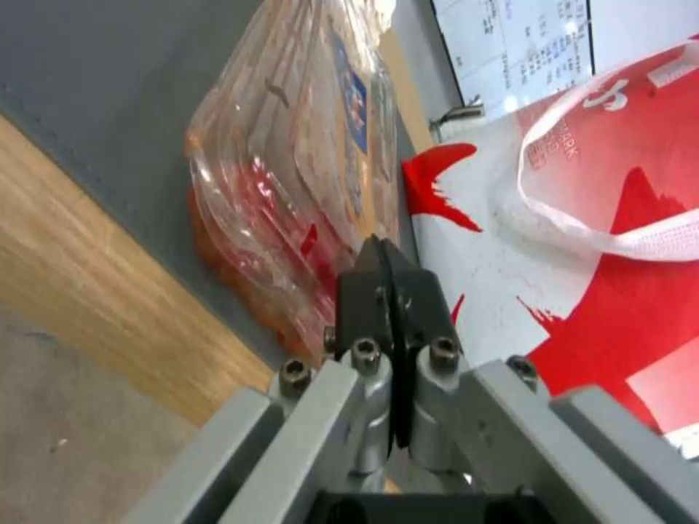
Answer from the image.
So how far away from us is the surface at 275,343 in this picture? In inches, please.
From the viewpoint of this photo, the surface at 275,343 is 6.0 inches away.

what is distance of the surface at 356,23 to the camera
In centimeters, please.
From where the picture was taken, the surface at 356,23 is about 25.7 centimeters away.

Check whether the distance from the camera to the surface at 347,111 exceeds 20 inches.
No.

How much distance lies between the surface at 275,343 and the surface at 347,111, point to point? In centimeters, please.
The straight-line distance between the surface at 275,343 and the surface at 347,111 is 11.5 centimeters.

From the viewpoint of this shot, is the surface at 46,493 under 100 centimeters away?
Yes.

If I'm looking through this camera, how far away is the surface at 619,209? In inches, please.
The camera sees the surface at 619,209 at a depth of 9.7 inches.

